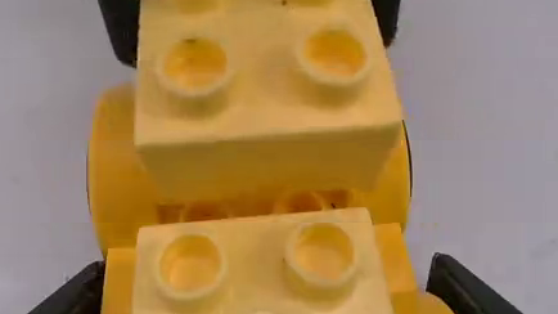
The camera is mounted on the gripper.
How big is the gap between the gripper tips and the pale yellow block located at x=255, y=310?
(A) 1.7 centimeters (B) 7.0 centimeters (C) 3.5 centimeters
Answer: (C)
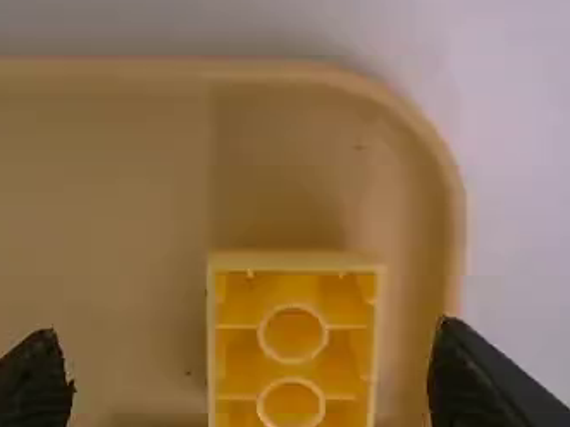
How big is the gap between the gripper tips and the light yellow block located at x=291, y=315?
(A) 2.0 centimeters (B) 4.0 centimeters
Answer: (B)
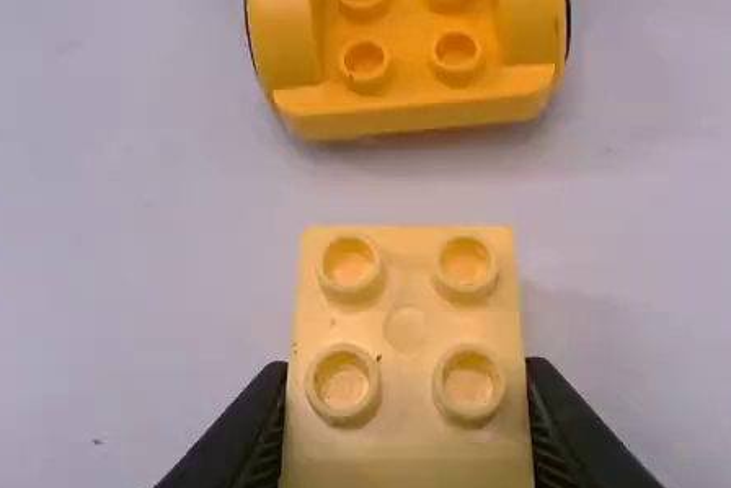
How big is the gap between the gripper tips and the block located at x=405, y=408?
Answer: 1.2 centimeters
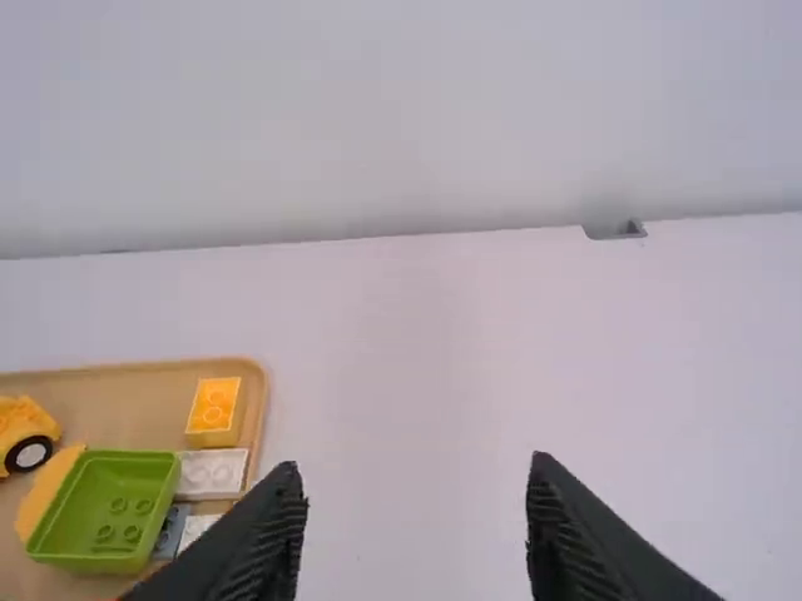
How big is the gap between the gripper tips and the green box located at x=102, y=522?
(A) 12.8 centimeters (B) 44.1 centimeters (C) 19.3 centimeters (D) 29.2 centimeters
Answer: (D)
